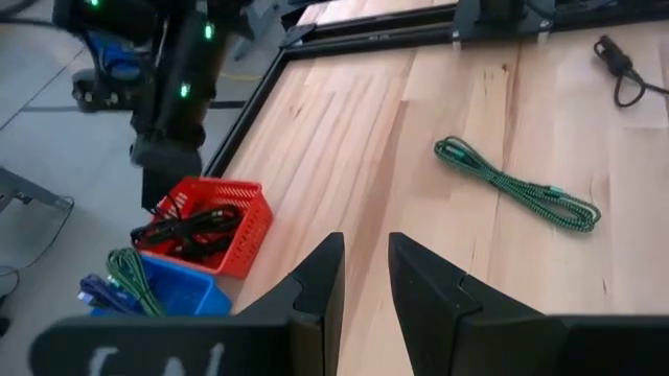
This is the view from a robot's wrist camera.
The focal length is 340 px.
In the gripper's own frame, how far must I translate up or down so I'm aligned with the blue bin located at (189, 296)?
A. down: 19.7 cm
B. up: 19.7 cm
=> A. down: 19.7 cm
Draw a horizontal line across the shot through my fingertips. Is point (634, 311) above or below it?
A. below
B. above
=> A. below
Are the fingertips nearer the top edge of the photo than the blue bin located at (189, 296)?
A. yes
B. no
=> A. yes
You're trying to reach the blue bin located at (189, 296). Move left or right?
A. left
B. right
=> A. left
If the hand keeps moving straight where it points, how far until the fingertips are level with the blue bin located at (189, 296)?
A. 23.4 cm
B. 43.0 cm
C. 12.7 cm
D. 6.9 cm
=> A. 23.4 cm
